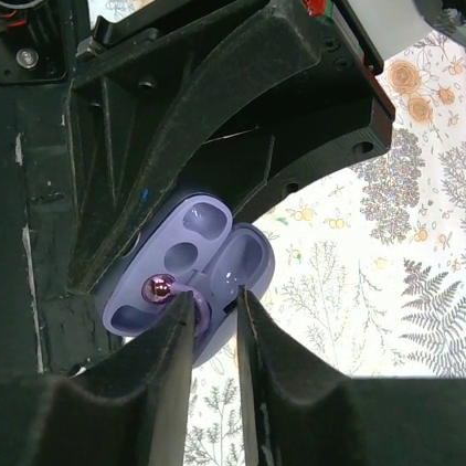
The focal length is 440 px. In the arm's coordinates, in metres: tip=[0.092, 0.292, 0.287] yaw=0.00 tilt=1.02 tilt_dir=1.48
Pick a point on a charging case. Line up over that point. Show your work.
Charging case: at (192, 241)
Spot straight below the gripper: (211, 299)
Gap right in the image ≈ -0.007 m
Gap up in the image ≈ 0.021 m
Image right, in the arm's axes = (cos(yaw), sin(yaw)) = (cos(0.00), sin(0.00)) = (1.000, 0.000)
Image up, in the arm's axes = (-sin(yaw), cos(yaw)) = (0.000, 1.000)
Move = gap right * image right + gap up * image up = -0.007 * (1.000, 0.000) + 0.021 * (0.000, 1.000) = (-0.007, 0.021) m
Goal = tip + move = (0.092, 0.292) + (-0.007, 0.021) = (0.085, 0.313) m
Length of the move = sqrt((-0.007)^2 + 0.021^2) = 0.022 m
Lined up before the move (within 0.02 m)? 0.022 >= 0.02, so no
